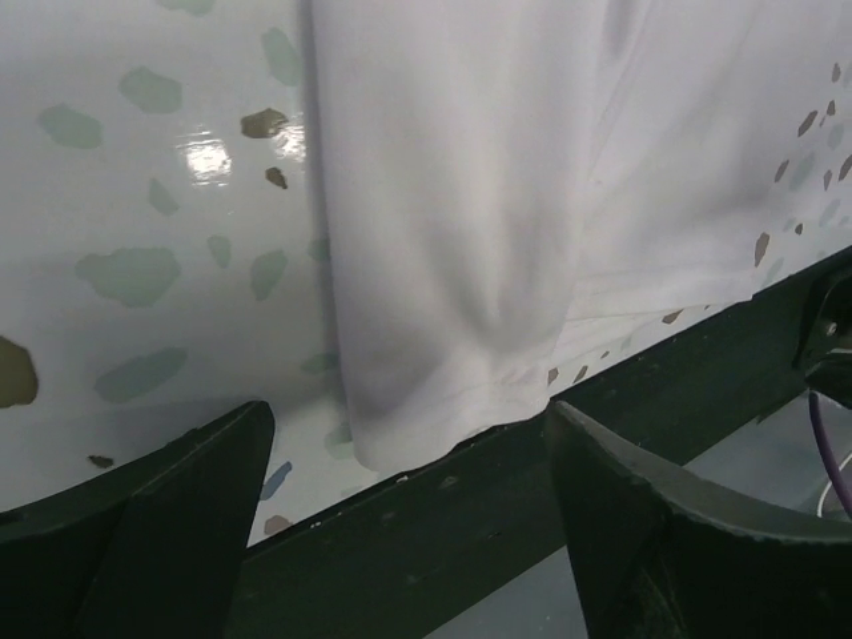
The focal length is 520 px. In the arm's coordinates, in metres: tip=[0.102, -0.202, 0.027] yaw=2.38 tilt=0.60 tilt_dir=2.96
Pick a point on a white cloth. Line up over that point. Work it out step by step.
White cloth: pixel (542, 163)
Where the gripper would land: (372, 369)
Gap right in the picture ≈ 0.061 m
Gap up in the picture ≈ 0.057 m
Picture right, in the arm's axes = (cos(yaw), sin(yaw)) = (cos(2.38), sin(2.38)) = (-0.724, 0.690)
Picture up, in the arm's axes = (-sin(yaw), cos(yaw)) = (-0.690, -0.724)
Move = gap right × picture right + gap up × picture up = 0.061 × (-0.724, 0.690) + 0.057 × (-0.690, -0.724) = (-0.083, 0.001) m
New position = tip + move = (0.102, -0.202) + (-0.083, 0.001) = (0.019, -0.201) m
Length of the move = √((-0.083)² + 0.001²) = 0.083 m
Lined up to begin with (within 0.02 m)? 0.083 ≥ 0.02, so no
